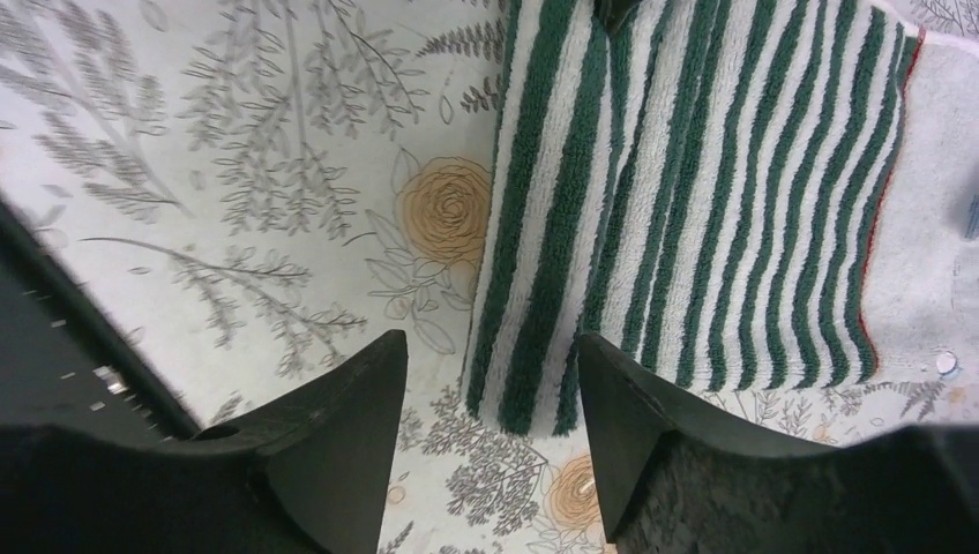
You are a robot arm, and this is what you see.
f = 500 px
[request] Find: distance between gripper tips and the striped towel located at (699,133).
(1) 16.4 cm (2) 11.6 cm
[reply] 2
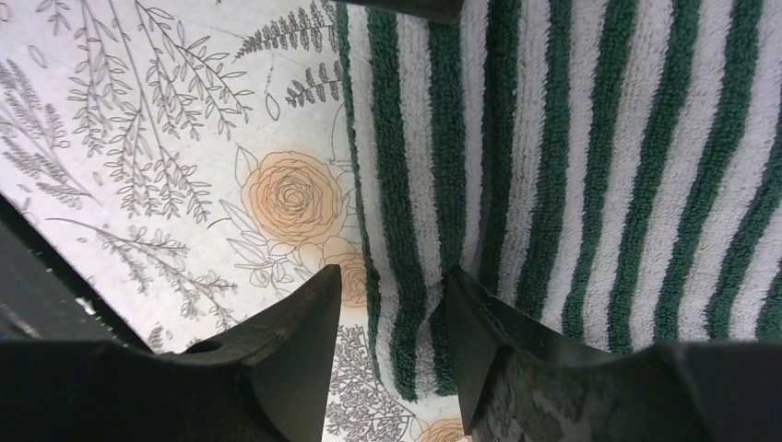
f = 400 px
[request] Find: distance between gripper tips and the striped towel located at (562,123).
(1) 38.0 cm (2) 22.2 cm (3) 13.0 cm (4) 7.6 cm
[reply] 4
